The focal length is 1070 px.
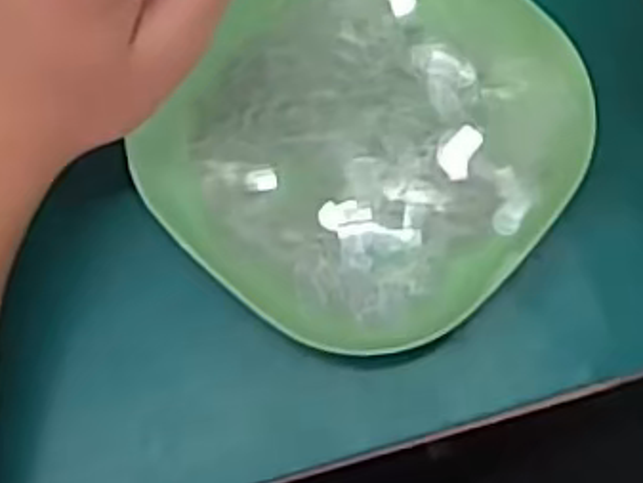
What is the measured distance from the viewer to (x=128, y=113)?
1.046 feet

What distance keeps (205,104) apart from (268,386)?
10.2 centimetres

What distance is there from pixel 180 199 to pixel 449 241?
0.096m

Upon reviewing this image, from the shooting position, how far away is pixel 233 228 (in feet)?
1.224

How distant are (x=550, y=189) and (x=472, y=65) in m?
0.055

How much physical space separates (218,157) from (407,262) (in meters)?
0.078

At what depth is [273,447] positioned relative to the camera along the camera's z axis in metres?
0.371

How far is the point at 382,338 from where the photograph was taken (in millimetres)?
365

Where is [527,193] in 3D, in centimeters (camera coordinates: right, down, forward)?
(7.2, -1.7, 37.2)

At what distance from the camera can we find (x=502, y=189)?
37.1 cm

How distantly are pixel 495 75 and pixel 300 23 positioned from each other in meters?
0.075

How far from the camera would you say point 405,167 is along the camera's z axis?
37.5cm

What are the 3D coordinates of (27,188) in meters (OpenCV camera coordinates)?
(-0.088, -0.016, 0.325)

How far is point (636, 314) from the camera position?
14.56 inches

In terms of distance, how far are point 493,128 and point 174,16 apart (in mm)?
129

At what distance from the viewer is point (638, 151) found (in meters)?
0.368

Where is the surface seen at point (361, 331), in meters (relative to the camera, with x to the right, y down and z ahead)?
(0.014, 0.030, 0.363)

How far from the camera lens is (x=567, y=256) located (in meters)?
0.372
